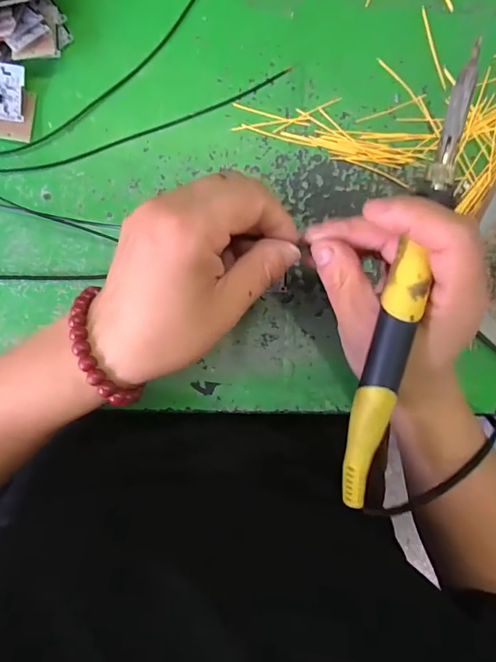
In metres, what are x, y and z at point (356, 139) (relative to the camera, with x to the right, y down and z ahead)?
(0.074, -0.131, 0.289)

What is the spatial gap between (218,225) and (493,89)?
25.0 cm

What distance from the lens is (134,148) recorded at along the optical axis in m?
0.273

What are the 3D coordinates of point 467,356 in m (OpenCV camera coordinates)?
(0.160, 0.018, 0.323)

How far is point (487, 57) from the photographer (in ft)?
0.970

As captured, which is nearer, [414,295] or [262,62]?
[414,295]

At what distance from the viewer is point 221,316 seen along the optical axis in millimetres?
204

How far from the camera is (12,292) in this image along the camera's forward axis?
278mm

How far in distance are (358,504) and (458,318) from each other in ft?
0.317

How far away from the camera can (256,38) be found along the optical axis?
27.3 centimetres

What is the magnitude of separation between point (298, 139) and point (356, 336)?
0.490ft

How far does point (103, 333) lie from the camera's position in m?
0.201

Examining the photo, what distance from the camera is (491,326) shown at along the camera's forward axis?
311 mm

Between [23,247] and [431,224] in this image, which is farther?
[23,247]

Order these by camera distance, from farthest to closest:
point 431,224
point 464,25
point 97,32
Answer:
point 464,25, point 97,32, point 431,224

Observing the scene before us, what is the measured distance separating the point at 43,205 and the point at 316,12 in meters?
0.221

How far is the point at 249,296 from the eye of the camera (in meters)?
0.209

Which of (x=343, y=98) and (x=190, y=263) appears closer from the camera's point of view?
(x=190, y=263)

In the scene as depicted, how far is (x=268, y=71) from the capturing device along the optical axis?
27.7cm

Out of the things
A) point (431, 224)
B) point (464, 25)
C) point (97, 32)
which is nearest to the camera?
point (431, 224)

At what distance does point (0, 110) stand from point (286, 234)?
201 mm

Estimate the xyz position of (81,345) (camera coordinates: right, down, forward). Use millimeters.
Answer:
(-77, 6, 199)

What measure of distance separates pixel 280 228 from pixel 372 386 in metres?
0.085
